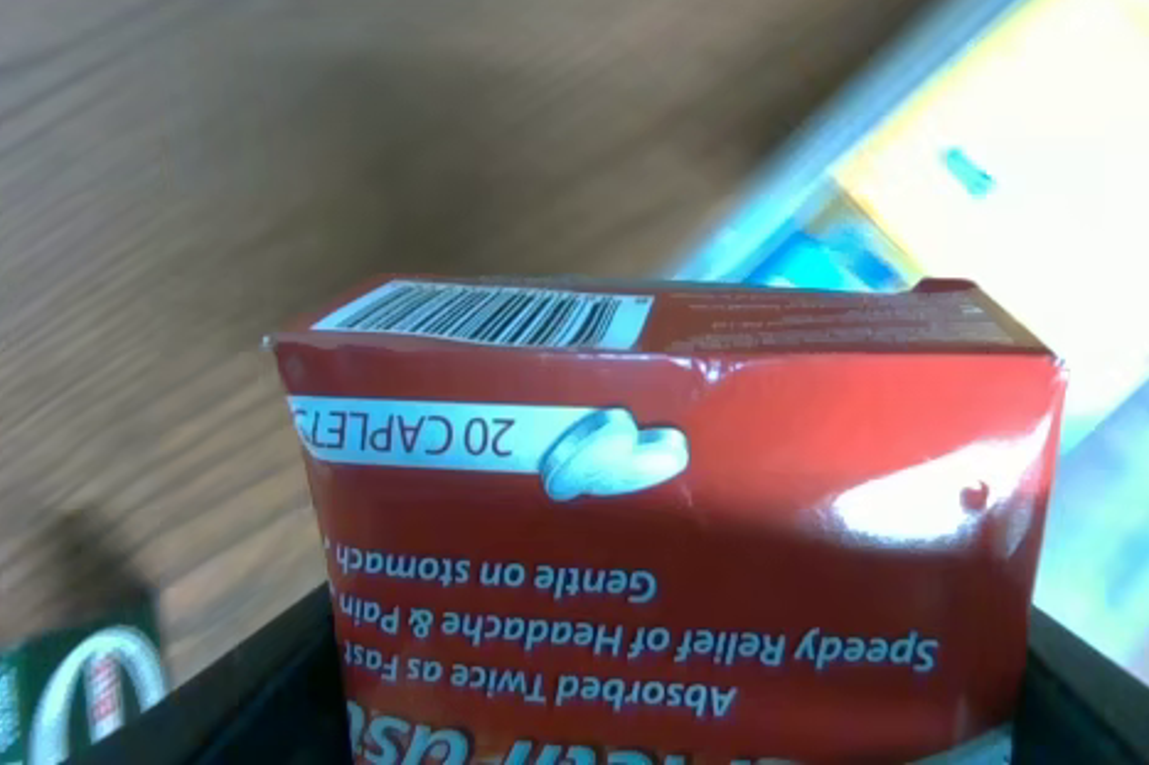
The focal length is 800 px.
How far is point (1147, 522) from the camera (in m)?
0.277
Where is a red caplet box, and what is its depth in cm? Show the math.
Position in the image: (680, 493)
Edges: (318, 521), (1044, 521)
Apparent size = 1044 − 318 = 726 px
Physical size ≈ 6.2 cm
Distance from the camera = focal length × physical size ÷ apparent size = 800 × 6.2 ÷ 726 = 6.8 cm
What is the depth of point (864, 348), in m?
0.066
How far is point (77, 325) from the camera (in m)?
0.294
